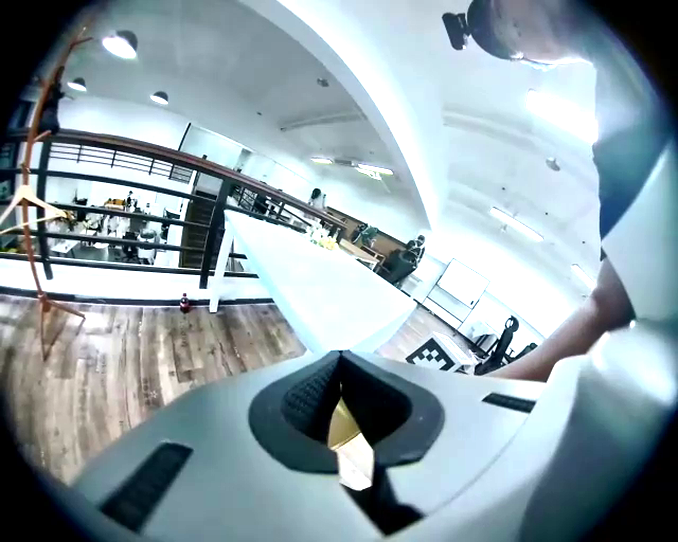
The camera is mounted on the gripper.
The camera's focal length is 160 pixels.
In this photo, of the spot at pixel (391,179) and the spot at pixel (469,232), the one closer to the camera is the spot at pixel (469,232).
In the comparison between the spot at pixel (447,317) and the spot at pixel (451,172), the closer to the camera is the spot at pixel (451,172).
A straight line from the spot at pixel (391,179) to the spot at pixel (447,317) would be 15.2ft long.
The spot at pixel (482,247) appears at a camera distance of 11.2ft.
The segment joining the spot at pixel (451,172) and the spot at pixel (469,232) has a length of 5.7ft.
